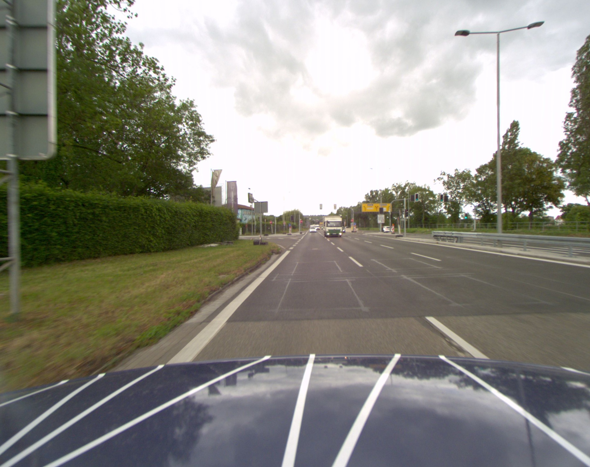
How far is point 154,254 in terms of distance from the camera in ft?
46.4

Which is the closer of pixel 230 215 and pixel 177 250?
pixel 177 250

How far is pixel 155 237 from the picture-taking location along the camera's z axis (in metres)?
14.0

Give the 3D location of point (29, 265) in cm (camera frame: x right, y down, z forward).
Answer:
(-854, 102, 890)

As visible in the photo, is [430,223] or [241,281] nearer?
[241,281]

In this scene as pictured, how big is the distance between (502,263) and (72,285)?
13.8 m

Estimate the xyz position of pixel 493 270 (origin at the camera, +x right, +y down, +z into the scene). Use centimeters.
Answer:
(686, 125, 820)

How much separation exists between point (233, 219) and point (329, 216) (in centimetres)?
1715

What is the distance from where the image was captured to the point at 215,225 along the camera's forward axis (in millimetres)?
21430

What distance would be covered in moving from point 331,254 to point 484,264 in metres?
7.57

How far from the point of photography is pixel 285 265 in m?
11.2

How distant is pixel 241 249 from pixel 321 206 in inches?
1675

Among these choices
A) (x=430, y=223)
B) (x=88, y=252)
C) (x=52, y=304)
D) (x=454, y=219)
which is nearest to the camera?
(x=52, y=304)

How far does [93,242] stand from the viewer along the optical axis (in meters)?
10.8

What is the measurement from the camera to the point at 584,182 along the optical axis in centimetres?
2191

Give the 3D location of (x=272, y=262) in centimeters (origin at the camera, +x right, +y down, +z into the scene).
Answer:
(-103, 141, 1268)

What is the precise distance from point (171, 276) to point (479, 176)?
51.9m

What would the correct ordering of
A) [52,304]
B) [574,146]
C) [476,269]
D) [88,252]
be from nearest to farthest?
[52,304] → [476,269] → [88,252] → [574,146]

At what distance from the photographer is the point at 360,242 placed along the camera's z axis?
2355cm

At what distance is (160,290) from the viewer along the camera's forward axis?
6.60 m

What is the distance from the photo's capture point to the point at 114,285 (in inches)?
276

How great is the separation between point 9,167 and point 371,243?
2121 cm

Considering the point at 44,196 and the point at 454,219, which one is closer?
the point at 44,196
